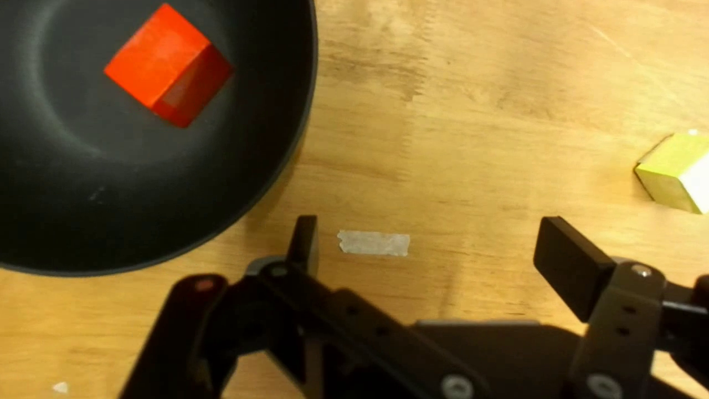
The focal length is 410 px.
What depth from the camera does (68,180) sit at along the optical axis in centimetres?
19.1

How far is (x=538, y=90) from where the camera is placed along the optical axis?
232 mm

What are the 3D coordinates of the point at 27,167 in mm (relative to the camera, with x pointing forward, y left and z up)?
(182, 147, 15)

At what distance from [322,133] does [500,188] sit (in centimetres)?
10.7

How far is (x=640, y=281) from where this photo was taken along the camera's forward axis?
11.0cm

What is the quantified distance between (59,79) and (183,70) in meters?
0.08

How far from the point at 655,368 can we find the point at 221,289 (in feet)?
0.96

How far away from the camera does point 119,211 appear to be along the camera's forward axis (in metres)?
0.19

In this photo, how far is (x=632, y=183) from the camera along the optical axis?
0.24 m

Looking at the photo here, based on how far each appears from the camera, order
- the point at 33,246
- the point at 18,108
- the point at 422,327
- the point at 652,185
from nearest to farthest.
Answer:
the point at 422,327 < the point at 33,246 < the point at 18,108 < the point at 652,185

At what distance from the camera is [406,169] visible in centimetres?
22.7

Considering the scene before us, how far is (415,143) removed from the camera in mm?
227

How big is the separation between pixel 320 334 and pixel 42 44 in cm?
20.8

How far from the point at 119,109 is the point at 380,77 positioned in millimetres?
134

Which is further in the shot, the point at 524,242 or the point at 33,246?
the point at 524,242

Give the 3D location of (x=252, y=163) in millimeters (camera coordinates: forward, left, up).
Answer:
(184, 47, 17)

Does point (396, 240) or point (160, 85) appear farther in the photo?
point (396, 240)

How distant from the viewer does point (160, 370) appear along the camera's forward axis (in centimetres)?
7.9

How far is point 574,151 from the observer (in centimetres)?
23.8

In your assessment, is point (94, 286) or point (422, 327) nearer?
point (422, 327)

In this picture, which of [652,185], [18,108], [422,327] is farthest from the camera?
[652,185]

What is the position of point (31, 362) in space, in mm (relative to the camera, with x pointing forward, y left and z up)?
(212, 169, -84)

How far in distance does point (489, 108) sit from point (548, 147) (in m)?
0.04
